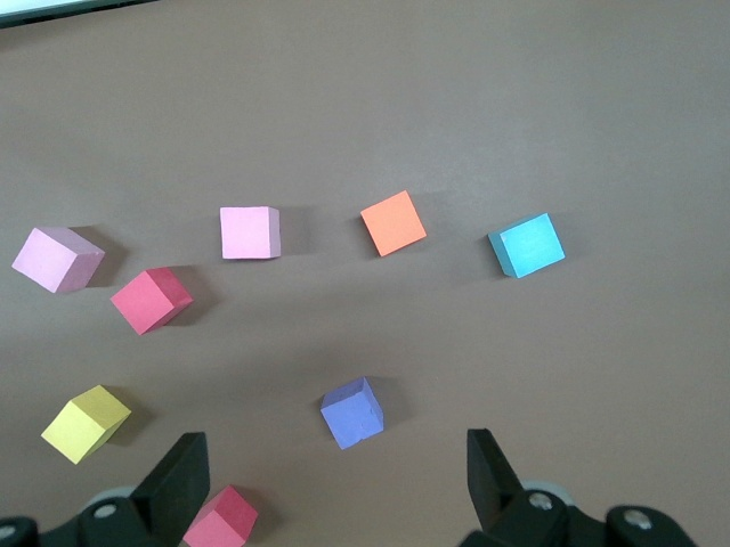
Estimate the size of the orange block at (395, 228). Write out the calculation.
Physical span ≈ 5.9 cm
Edges: (383, 201), (404, 247)
Span in the image = √((404 - 383)² + (247 - 201)²) = 51 px
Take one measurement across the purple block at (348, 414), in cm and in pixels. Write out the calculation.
Physical span ≈ 6.6 cm
Edges: (328, 425), (376, 401)
Span in the image = √((376 - 328)² + (425 - 401)²) = 54 px
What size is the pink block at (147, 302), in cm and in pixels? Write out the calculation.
Physical span ≈ 7.7 cm
Edges: (127, 319), (177, 279)
Span in the image = √((177 - 127)² + (319 - 279)²) = 64 px
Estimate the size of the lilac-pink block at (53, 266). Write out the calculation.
Physical span ≈ 8.0 cm
Edges: (41, 286), (75, 232)
Span in the image = √((75 - 41)² + (286 - 232)²) = 64 px
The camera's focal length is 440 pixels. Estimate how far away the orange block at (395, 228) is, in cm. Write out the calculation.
Distance = focal length · physical span / span in the image = 440 · 5.9 / 51 = 50.9 cm
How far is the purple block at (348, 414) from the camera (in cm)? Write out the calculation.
Distance = focal length · physical span / span in the image = 440 · 6.6 / 54 = 53.8 cm
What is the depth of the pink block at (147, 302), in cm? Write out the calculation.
Distance = focal length · physical span / span in the image = 440 · 7.7 / 64 = 52.9 cm
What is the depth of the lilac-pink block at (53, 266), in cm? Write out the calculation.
Distance = focal length · physical span / span in the image = 440 · 8.0 / 64 = 55.0 cm
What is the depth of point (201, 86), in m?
0.574
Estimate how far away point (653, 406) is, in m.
0.589
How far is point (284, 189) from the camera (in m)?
0.583
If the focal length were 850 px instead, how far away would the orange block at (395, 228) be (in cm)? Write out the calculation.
Distance = focal length · physical span / span in the image = 850 · 5.9 / 51 = 98.3 cm
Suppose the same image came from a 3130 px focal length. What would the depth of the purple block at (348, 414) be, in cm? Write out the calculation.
Distance = focal length · physical span / span in the image = 3130 · 6.6 / 54 = 382.6 cm
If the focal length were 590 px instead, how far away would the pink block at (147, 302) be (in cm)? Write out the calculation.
Distance = focal length · physical span / span in the image = 590 · 7.7 / 64 = 71.0 cm
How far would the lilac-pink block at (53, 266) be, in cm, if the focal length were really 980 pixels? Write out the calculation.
Distance = focal length · physical span / span in the image = 980 · 8.0 / 64 = 122.5 cm
